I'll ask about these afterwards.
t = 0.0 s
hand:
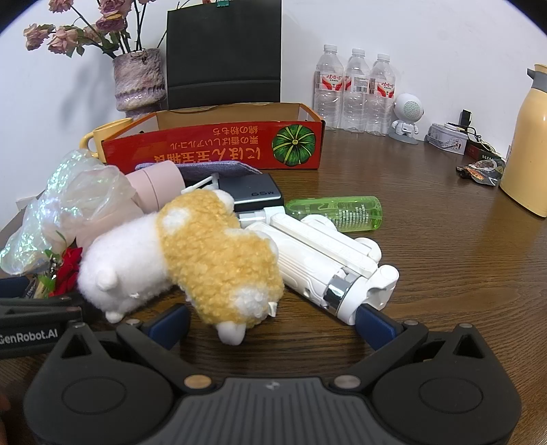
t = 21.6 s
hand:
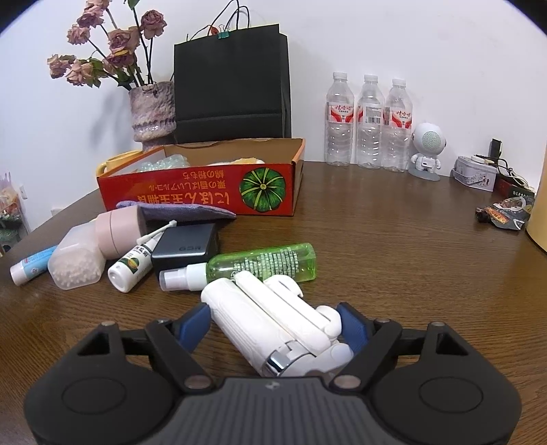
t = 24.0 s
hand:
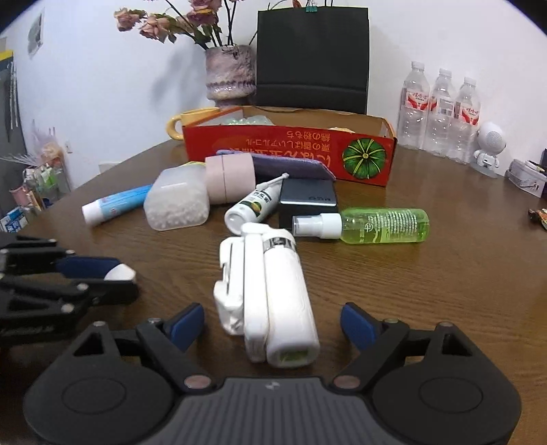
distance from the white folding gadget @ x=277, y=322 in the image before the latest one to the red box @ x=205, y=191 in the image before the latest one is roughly 248 millimetres
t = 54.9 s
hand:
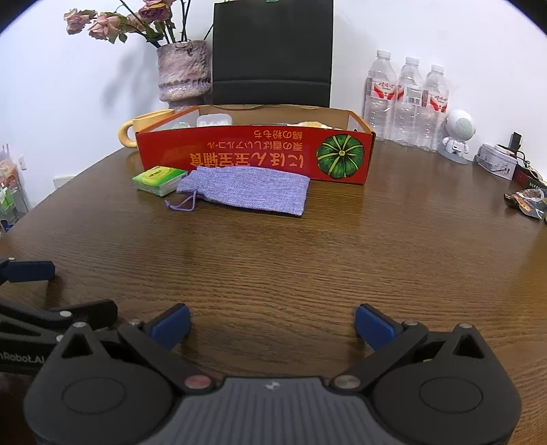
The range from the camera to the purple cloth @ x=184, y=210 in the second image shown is 253 millimetres.
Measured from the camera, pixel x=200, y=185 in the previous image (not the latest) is 238 millimetres away.
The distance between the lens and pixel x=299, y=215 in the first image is 205 millimetres.
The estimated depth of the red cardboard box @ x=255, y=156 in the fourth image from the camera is 306 millimetres.
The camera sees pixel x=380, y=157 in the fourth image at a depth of 419 millimetres.
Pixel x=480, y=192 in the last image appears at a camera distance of 336 millimetres.
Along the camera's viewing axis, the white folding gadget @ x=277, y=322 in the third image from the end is 120 millimetres out.
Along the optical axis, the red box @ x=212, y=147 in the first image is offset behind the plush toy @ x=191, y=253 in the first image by 184 millimetres.
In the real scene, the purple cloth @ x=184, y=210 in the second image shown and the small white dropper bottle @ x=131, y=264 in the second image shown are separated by 81 millimetres, point to point.
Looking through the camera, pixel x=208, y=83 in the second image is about 446 millimetres away.
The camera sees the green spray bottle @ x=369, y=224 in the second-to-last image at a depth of 204 millimetres.
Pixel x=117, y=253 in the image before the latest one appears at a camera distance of 217 millimetres.
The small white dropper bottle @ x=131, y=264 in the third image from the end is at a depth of 205 millimetres.
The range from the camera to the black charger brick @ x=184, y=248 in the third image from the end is 211 millimetres.
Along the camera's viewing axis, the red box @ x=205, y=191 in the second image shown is 322 millimetres out.
